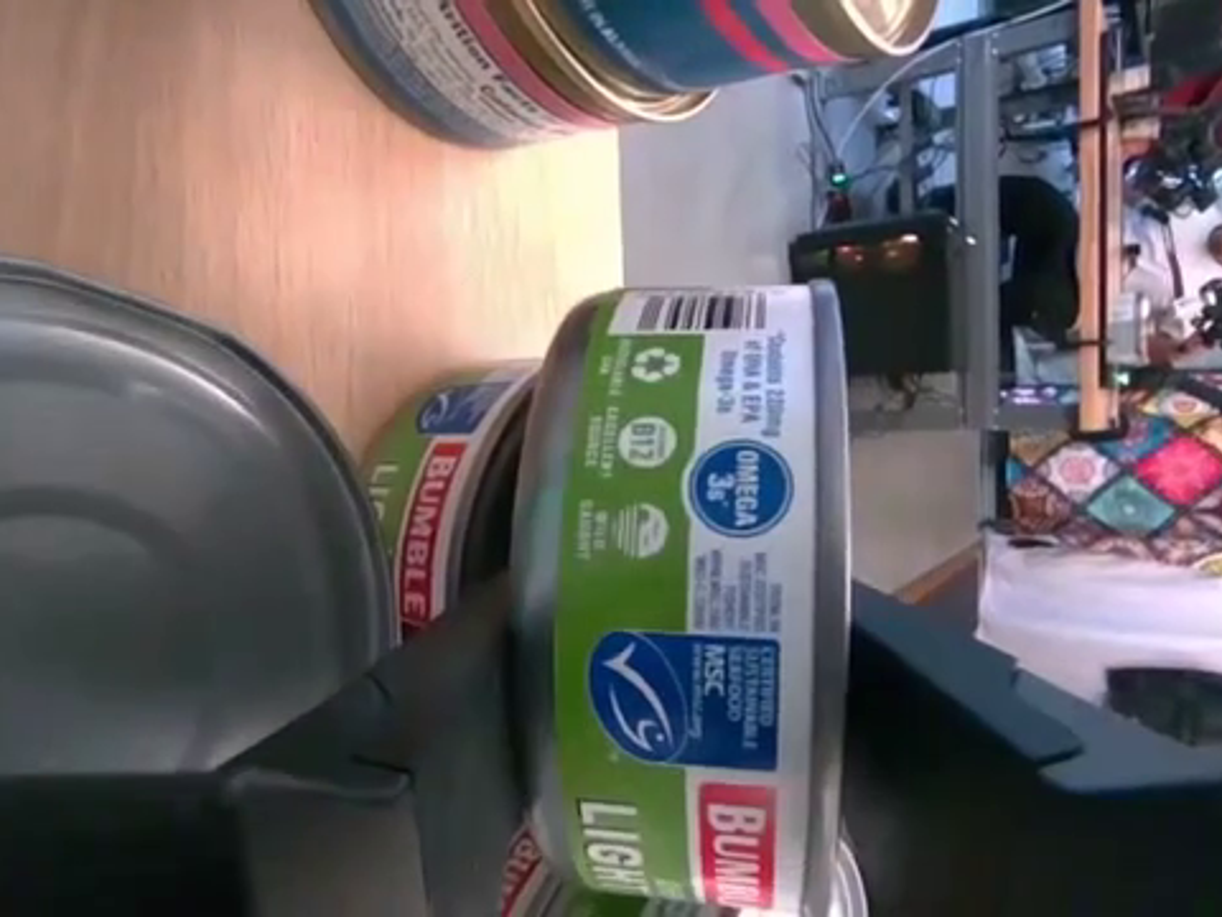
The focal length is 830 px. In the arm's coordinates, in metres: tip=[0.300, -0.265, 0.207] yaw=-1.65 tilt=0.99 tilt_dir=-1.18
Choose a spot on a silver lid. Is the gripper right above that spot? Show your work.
Silver lid: at (26, 538)
Spot straight below the gripper: (445, 576)
Offset right in the image ≈ -0.055 m
Offset up in the image ≈ 0.008 m
Image right, in the arm's axes = (cos(yaw), sin(yaw)) = (cos(-1.65), sin(-1.65)) = (-0.079, -0.997)
Image up, in the arm's axes = (-sin(yaw), cos(yaw)) = (0.997, -0.079)
Move = offset right · image right + offset up · image up = -0.055 · (-0.079, -0.997) + 0.008 · (0.997, -0.079) = (0.012, 0.054) m
Target = tip + move = (0.300, -0.265) + (0.012, 0.054) = (0.312, -0.211) m
Distance to move = √(0.012² + 0.054²) = 0.055 m
Lined up (within 0.02 m)? 0.055 ≥ 0.02, so no
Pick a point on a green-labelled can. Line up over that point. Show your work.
Green-labelled can: at (698, 513)
Spot straight below the gripper: (445, 576)
Offset right in the image ≈ -0.023 m (measured parallel to the ground, though from here the point appears right of the landing spot)
Offset up in the image ≈ 0.012 m
Image right, in the arm's axes = (cos(yaw), sin(yaw)) = (cos(-1.65), sin(-1.65)) = (-0.079, -0.997)
Image up, in the arm's axes = (-sin(yaw), cos(yaw)) = (0.997, -0.079)
Move = offset right · image right + offset up · image up = -0.023 · (-0.079, -0.997) + 0.012 · (0.997, -0.079) = (0.014, 0.022) m
Target = tip + move = (0.300, -0.265) + (0.014, 0.022) = (0.314, -0.243) m
Distance to move = √(0.014² + 0.022²) = 0.026 m
Lined up already (within 0.02 m)? 0.026 ≥ 0.02, so no
